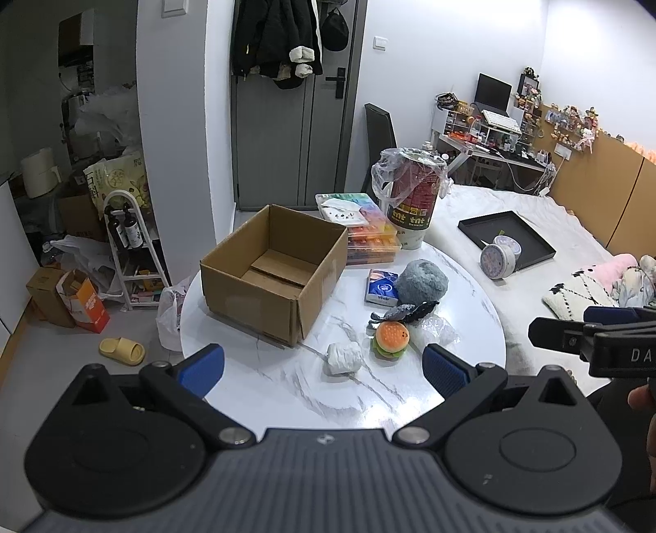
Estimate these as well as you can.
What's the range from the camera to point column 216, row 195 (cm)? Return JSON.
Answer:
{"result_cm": 122.2}
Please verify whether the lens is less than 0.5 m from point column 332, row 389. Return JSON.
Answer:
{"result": true}
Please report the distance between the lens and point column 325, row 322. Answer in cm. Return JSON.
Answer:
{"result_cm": 47.2}
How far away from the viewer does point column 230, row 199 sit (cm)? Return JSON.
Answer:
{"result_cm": 182.2}
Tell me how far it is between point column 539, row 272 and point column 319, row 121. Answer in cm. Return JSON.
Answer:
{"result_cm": 155.7}
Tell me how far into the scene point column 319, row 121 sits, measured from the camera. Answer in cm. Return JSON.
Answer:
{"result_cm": 181.2}
